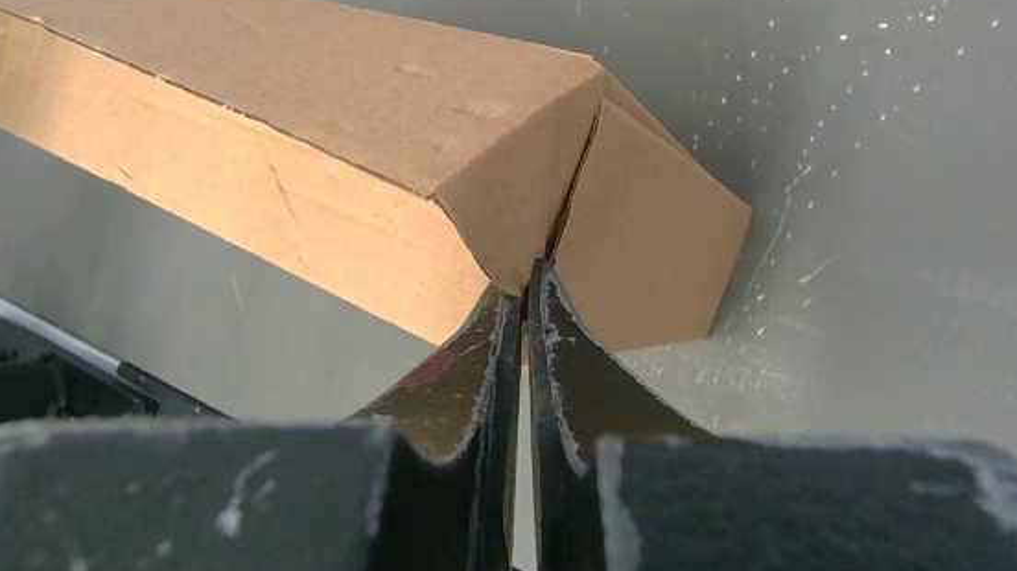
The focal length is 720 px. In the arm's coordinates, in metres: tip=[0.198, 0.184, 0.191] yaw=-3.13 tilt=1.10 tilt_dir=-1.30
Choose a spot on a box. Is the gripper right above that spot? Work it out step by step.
Box: at (400, 161)
Going straight down, the gripper lands at: (630, 290)
Error right in the image ≈ -0.014 m
Error up in the image ≈ 0.021 m
Image right, in the arm's axes = (cos(yaw), sin(yaw)) = (cos(-3.13), sin(-3.13)) = (-1.000, -0.012)
Image up, in the arm's axes = (-sin(yaw), cos(yaw)) = (0.012, -1.000)
Move = error right × image right + error up × image up = -0.014 × (-1.000, -0.012) + 0.021 × (0.012, -1.000) = (0.014, -0.021) m
Goal = tip + move = (0.198, 0.184) + (0.014, -0.021) = (0.212, 0.163) m
Distance to move = √(0.014² + (-0.021)²) = 0.025 m
Lined up (within 0.02 m)? 0.025 ≥ 0.02, so no
